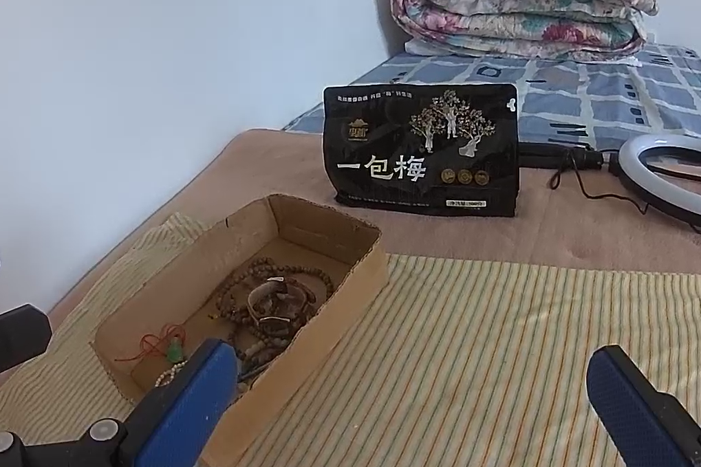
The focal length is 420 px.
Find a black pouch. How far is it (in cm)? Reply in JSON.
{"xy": [402, 146], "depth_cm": 49.7}
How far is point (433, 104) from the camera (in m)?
0.464
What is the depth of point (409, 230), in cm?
49.0
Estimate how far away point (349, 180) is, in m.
0.525
